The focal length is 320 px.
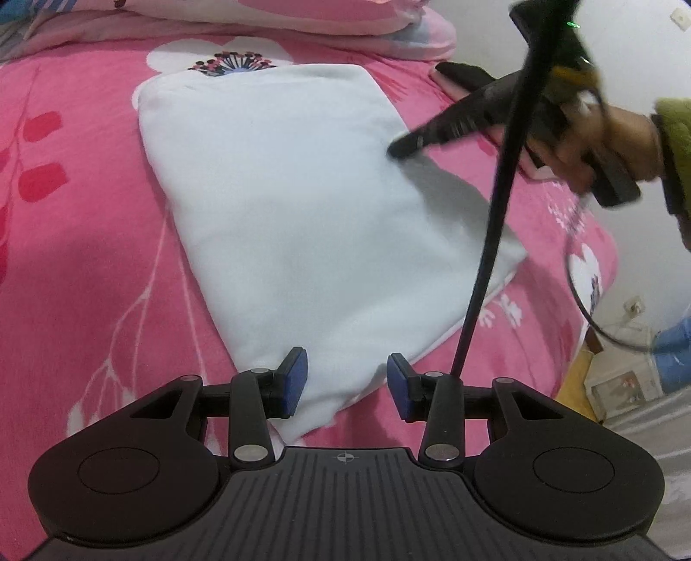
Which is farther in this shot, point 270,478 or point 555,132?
point 555,132

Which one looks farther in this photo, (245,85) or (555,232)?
(555,232)

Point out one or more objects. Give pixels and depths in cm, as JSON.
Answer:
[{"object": "bed", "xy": [77, 268], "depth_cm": 14.5}, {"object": "stacked pink bedding", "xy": [268, 17], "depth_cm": 29.1}, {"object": "folded white garment", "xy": [302, 207], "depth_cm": 19.3}]

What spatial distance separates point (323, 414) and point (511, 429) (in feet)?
0.373

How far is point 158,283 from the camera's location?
0.168 meters

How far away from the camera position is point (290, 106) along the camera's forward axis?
0.238 m

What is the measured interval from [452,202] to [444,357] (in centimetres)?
13.0

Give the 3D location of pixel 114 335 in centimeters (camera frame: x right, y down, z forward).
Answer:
(-12.7, 2.5, 14.3)

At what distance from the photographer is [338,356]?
0.582 ft

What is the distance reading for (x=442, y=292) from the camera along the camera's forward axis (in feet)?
0.729

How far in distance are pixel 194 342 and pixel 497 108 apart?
215mm

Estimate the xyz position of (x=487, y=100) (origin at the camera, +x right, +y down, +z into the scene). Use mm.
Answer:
(81, -109, 153)

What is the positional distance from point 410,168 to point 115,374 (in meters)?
0.258

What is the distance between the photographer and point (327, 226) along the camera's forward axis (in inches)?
7.76

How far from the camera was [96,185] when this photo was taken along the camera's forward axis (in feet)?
0.561

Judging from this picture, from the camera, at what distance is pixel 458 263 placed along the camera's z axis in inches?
9.38

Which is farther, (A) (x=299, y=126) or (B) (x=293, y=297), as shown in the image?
(A) (x=299, y=126)

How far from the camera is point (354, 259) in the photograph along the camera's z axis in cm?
20.0
